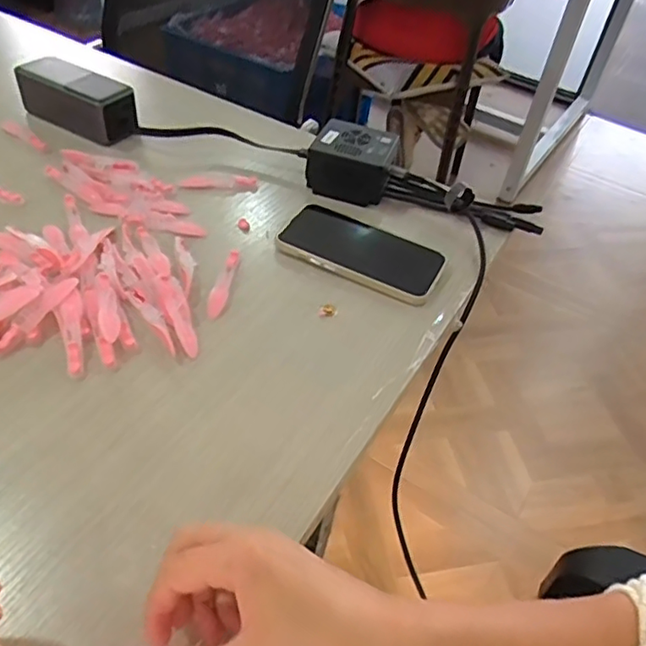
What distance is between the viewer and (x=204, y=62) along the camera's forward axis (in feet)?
5.596

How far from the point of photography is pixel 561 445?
1320 mm

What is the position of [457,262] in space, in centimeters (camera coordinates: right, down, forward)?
(12.6, -5.6, 55.4)

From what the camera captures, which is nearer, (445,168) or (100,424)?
(100,424)

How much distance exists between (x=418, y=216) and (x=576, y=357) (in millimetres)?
1092

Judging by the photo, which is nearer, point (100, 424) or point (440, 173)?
point (100, 424)

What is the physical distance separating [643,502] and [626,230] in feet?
3.571

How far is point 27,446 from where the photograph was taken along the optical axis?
0.379 metres

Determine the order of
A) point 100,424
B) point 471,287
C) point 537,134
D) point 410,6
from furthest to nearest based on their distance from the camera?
1. point 537,134
2. point 410,6
3. point 471,287
4. point 100,424

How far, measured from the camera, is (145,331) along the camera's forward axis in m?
0.444

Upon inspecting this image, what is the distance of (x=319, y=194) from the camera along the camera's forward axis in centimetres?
59.0

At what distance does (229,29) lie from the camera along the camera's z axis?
1707 millimetres

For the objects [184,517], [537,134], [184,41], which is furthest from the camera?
[537,134]

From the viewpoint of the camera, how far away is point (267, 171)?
0.624 meters

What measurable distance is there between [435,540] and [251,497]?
87.7cm

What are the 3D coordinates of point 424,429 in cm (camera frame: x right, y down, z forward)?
(22.0, 23.1, 128.3)

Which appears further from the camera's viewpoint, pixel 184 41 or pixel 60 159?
pixel 184 41

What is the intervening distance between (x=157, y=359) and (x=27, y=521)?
0.134 m

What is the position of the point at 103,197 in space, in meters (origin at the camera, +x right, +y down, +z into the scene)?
(-0.204, -0.117, 0.553)

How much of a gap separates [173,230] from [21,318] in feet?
0.509

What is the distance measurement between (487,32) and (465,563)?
1.317 meters

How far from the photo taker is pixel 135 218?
53.9 centimetres

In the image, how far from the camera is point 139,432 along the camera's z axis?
0.393m
